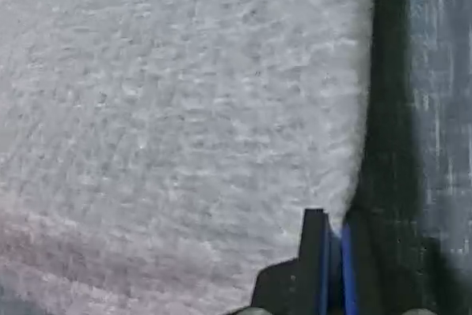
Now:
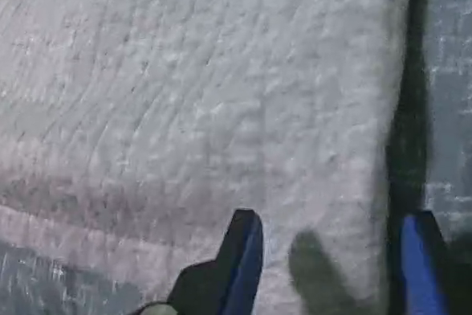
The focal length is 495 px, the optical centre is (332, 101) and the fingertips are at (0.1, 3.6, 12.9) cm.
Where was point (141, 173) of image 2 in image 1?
[108, 213]
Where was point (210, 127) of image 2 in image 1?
[177, 174]
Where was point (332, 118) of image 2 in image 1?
[301, 168]
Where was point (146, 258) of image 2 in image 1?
[98, 305]
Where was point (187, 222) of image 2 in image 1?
[145, 274]
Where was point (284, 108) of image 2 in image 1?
[249, 150]
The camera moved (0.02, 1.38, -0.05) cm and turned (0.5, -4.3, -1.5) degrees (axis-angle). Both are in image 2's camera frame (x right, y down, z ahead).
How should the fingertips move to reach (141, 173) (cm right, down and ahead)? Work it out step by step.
Match in image 1: (108, 213)
Lens distortion: too large to triangulate
Depth ≈ 17.4 cm
Right of the camera ≈ -7.1 cm
Down from the camera ≈ 2.7 cm
Offset = (right, down, depth) - fingertips = (-7.1, 2.7, 17.4) - (0.1, 3.6, 12.9) = (-7.2, -0.9, 4.5) cm
Is that point where the fingertips would close? no
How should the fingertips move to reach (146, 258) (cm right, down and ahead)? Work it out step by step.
Match in image 1: (98, 305)
Lens distortion: too large to triangulate
Depth ≈ 17.4 cm
Right of the camera ≈ -7.2 cm
Down from the camera ≈ 6.0 cm
Offset = (right, down, depth) - fingertips = (-7.2, 6.0, 17.4) - (0.1, 3.6, 12.9) = (-7.3, 2.4, 4.5) cm
Is that point where the fingertips would close? no
